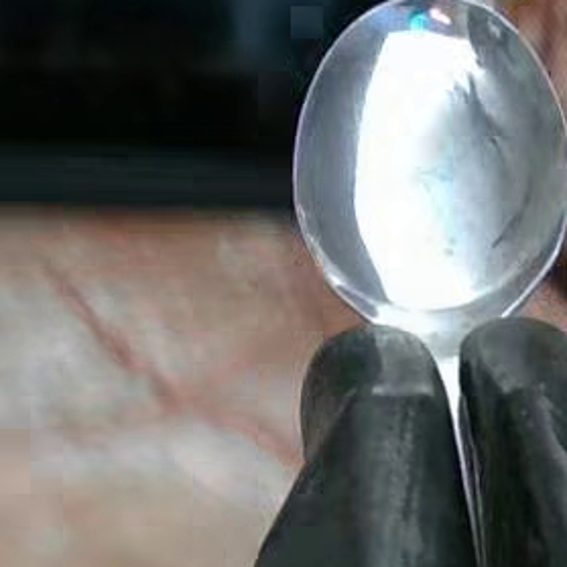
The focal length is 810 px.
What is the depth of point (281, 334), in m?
0.541
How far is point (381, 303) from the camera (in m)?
0.118
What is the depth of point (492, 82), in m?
0.119
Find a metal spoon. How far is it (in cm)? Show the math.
Location: (431, 155)
Endpoints: (353, 307), (514, 29)
Size in the image = sqrt((514 - 353)^2 + (307 - 29)^2) = 321 px
Physical size ≈ 4.9 cm
Depth = focal length * physical size / size in the image = 810 * 4.9 / 321 = 12.4 cm
